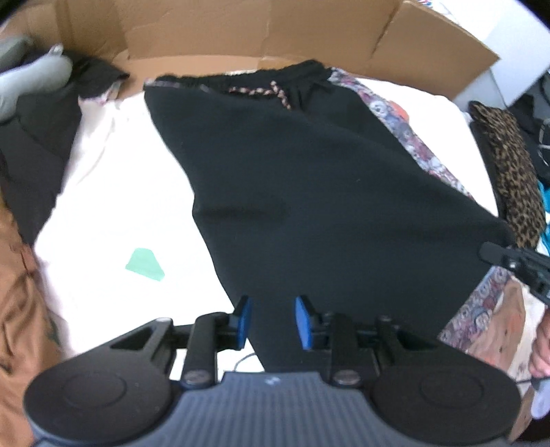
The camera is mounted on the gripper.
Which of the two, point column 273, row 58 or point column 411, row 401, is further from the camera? point column 273, row 58
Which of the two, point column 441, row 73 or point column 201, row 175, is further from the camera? point column 441, row 73
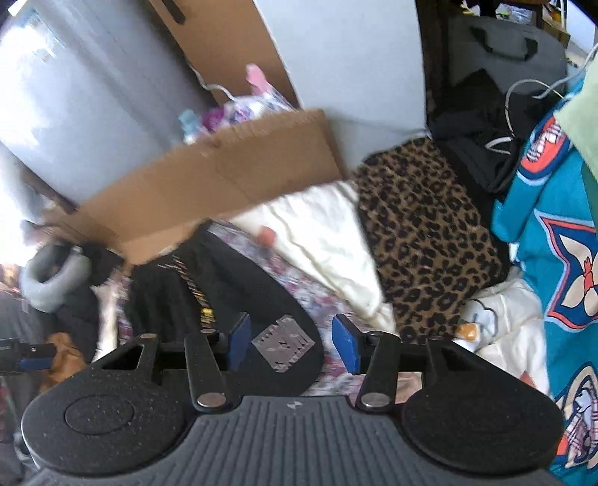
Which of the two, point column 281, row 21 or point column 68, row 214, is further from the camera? point column 68, row 214
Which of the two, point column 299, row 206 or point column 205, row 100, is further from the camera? point column 205, row 100
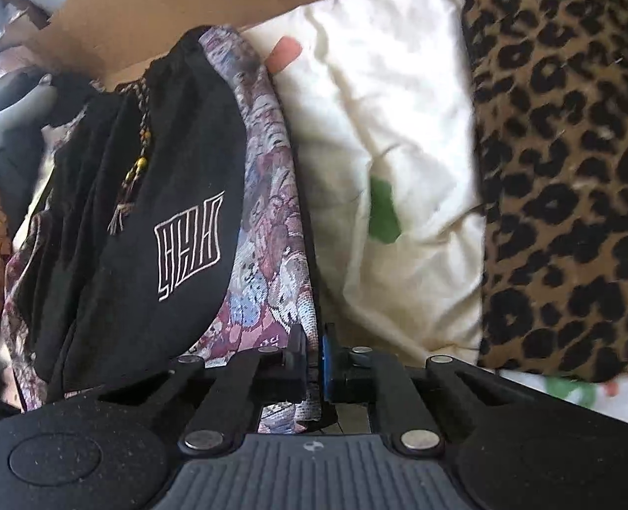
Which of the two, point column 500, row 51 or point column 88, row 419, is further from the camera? point column 500, row 51
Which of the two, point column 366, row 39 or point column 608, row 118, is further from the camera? point column 366, row 39
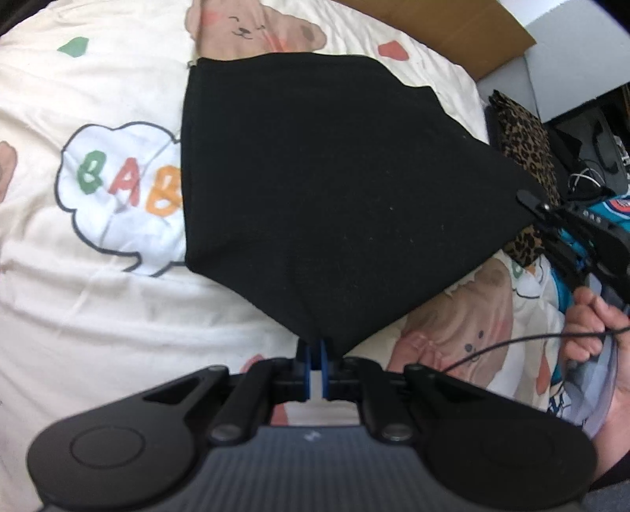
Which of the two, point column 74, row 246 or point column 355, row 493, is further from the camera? point column 74, row 246
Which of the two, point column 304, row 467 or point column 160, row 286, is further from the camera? point column 160, row 286
